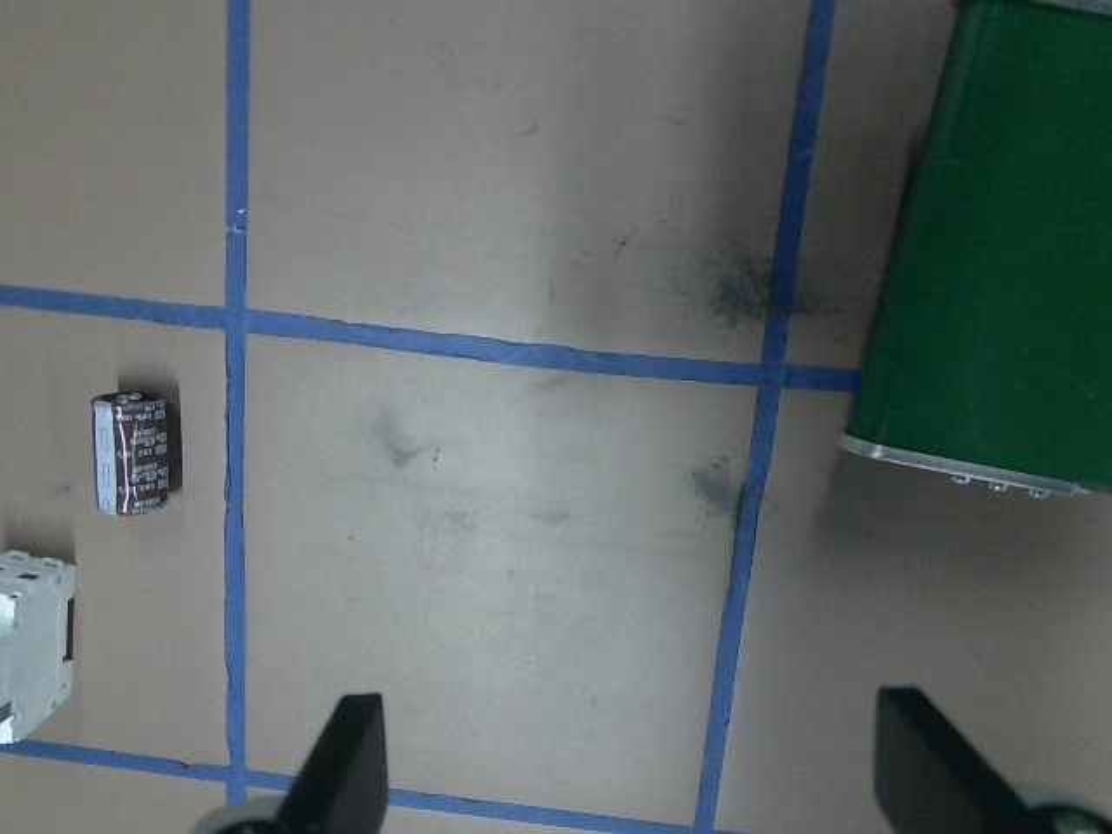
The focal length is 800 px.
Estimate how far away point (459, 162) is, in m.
0.346
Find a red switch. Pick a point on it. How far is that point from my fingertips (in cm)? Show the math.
Where the fingertips would meet: at (623, 708), depth ~ 16.0 cm
Red switch: at (30, 635), depth ~ 37.1 cm
Ahead = object depth - fingertip depth = 37.1 - 16.0 = 21.1 cm
Right of the fingertips ~ -25.9 cm
Down from the fingertips ~ 4.3 cm
Straight-line distance = sqrt(ahead**2 + right**2 + down**2) = sqrt(21.1**2 + (-25.9)**2 + 4.3**2) = 33.7 cm
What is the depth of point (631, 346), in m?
0.358
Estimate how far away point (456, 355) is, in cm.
36.4
